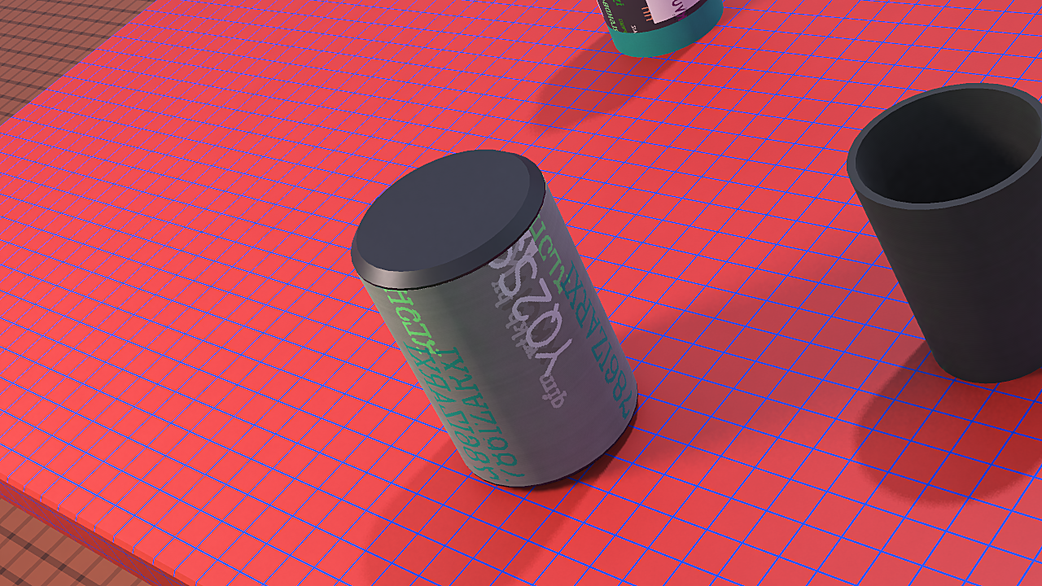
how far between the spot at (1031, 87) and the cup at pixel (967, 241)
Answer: 19.4 cm
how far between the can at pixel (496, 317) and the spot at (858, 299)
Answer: 15.3 cm
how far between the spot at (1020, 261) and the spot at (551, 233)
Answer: 15.5 cm
